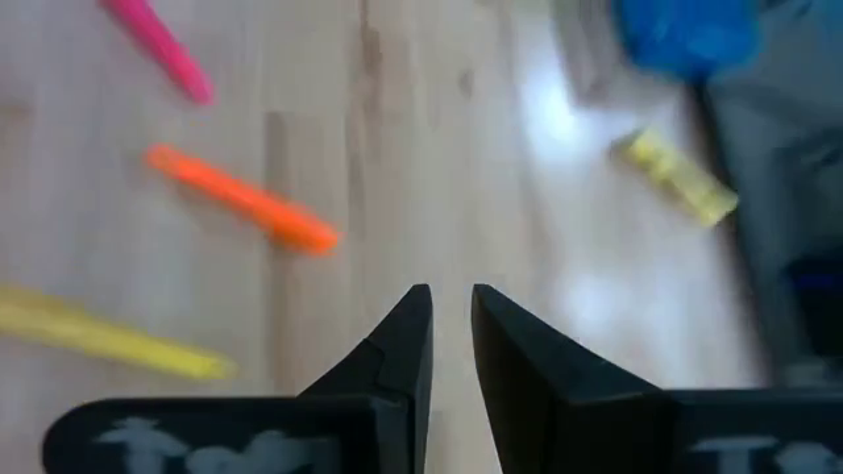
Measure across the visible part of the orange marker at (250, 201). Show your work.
True size ~ 8.9 cm
Opposite edges: (152, 145), (332, 248)
Size in pixels = sqrt((332 - 152)**2 + (248 - 145)**2) = 207 px
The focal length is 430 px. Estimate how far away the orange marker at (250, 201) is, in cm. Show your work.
Distance from the camera = focal length * true size / size in pixels = 430 * 8.9 / 207 = 18.5 cm
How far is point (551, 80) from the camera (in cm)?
32.4
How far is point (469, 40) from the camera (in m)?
0.292
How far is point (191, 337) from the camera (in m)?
0.175
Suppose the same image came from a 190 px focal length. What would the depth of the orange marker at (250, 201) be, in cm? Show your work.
Distance from the camera = focal length * true size / size in pixels = 190 * 8.9 / 207 = 8.2 cm
